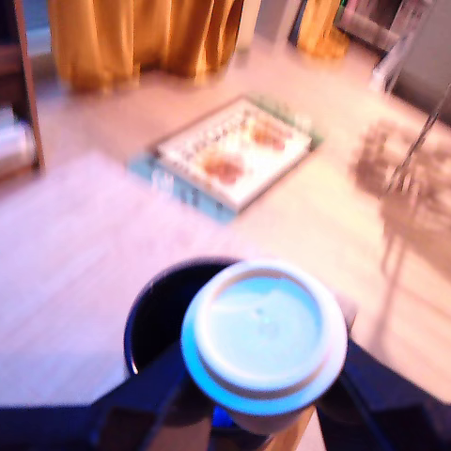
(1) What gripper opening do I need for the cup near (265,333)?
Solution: 3 centimetres.
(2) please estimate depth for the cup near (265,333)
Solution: 9 centimetres.
